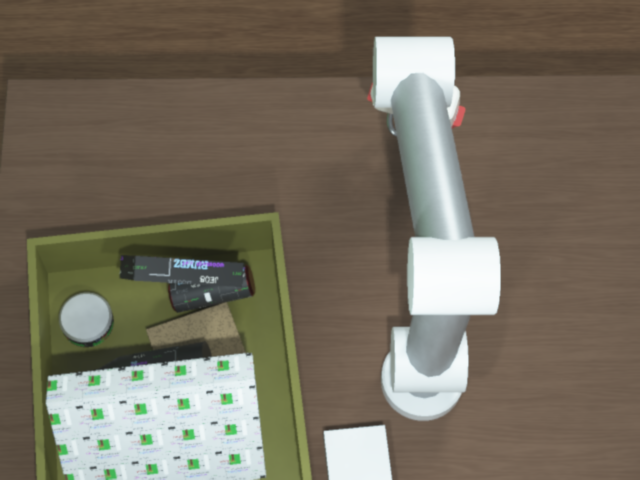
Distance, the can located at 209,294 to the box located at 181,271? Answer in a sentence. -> The distance is about 0.14 m.
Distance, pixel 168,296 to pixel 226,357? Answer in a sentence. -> The distance is about 0.31 m.
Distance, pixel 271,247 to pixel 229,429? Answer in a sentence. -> The distance is about 0.40 m.
